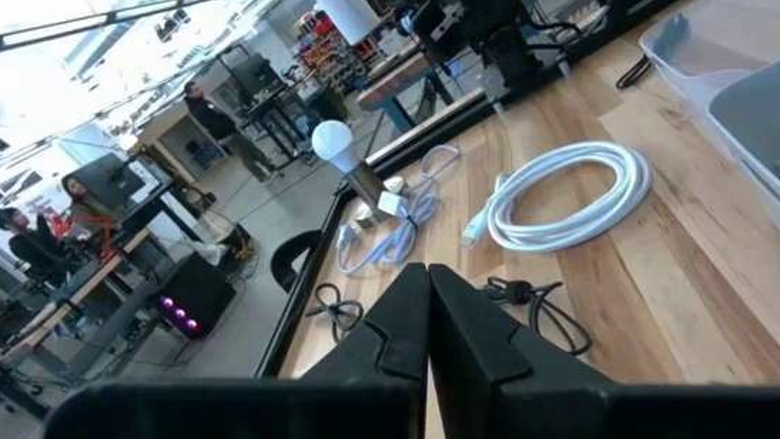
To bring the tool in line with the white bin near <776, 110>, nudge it right.
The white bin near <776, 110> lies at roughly 265 millimeters from the camera.
